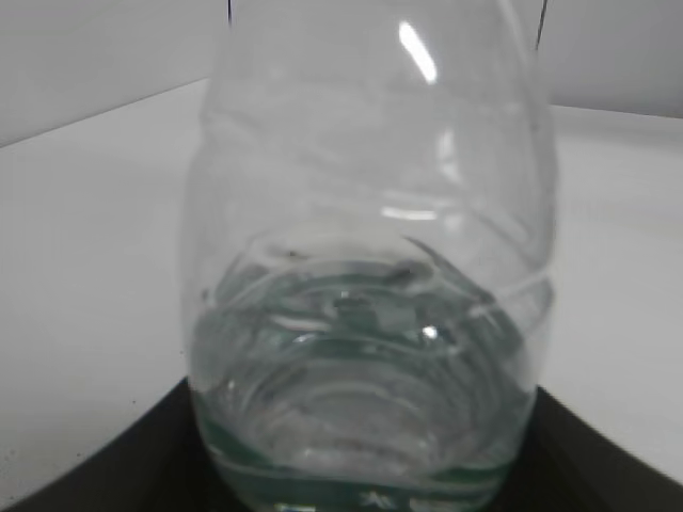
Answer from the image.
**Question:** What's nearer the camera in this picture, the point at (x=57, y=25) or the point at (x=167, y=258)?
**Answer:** the point at (x=167, y=258)

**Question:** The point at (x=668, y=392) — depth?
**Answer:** ~19.9 cm

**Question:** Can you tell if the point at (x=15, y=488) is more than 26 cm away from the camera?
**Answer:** no

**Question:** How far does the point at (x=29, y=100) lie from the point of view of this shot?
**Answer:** ~43.4 cm

